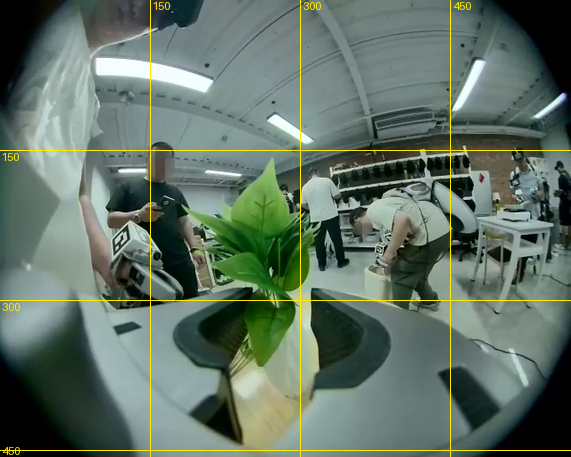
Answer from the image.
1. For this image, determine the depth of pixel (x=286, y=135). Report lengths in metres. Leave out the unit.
2.83
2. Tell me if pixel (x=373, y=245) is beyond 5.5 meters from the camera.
no
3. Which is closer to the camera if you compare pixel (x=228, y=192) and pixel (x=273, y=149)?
pixel (x=273, y=149)
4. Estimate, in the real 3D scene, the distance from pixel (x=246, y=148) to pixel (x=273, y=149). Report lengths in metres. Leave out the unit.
0.74
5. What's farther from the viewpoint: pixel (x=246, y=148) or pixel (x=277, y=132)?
pixel (x=246, y=148)
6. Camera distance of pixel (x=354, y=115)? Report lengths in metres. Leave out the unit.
2.11
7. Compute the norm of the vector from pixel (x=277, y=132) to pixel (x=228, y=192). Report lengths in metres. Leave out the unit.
3.59
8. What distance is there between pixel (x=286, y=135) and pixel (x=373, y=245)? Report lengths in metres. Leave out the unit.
3.16
